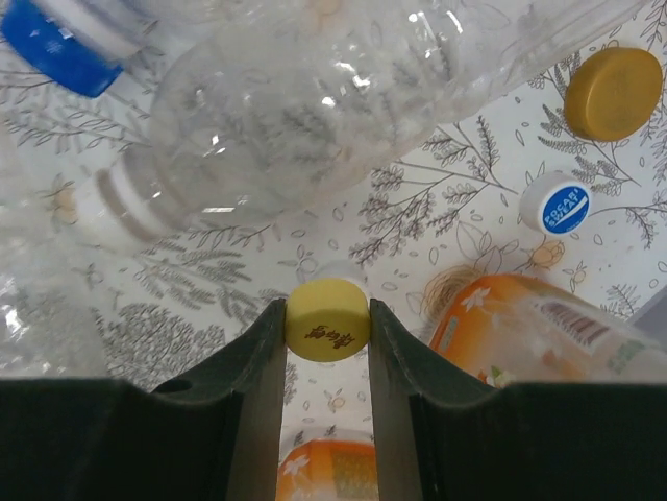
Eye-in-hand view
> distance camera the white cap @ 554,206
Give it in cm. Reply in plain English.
The depth of the white cap @ 554,206 is 19.4 centimetres.
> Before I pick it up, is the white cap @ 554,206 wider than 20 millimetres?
yes
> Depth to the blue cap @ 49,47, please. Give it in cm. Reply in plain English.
The camera is separated from the blue cap @ 49,47 by 11.3 centimetres.
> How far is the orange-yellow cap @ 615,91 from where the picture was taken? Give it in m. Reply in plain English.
The orange-yellow cap @ 615,91 has a depth from the camera of 0.179 metres.
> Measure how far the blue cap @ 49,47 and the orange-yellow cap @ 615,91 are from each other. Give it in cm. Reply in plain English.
The direct distance between the blue cap @ 49,47 and the orange-yellow cap @ 615,91 works out to 21.5 centimetres.
